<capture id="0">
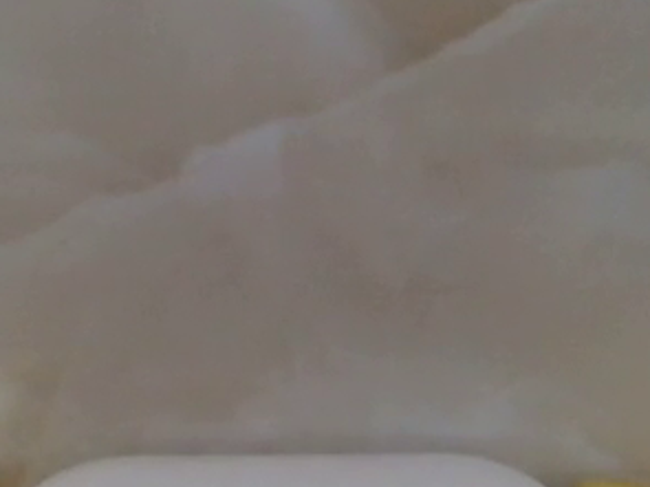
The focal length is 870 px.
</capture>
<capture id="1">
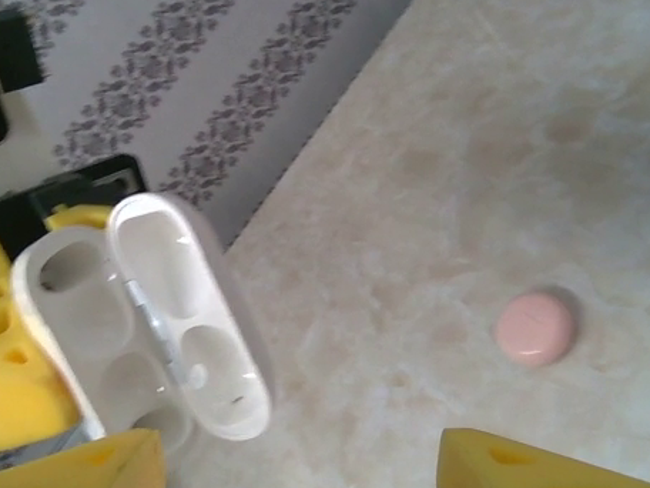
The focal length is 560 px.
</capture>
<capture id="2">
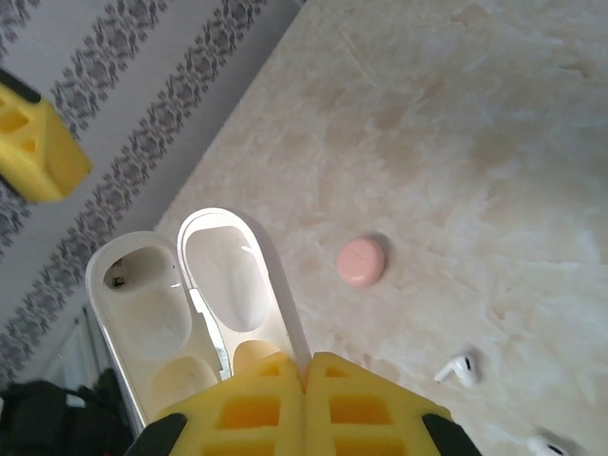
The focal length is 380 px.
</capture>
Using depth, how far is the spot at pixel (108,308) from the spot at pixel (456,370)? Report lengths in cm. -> 24.3
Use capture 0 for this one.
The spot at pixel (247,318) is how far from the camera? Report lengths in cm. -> 8.9
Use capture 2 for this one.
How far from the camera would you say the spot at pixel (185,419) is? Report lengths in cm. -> 6.2
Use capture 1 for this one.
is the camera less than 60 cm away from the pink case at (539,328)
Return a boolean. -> true
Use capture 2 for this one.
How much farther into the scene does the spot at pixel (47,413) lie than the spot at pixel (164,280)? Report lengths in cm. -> 31.0
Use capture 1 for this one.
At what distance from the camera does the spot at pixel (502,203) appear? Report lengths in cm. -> 45.5
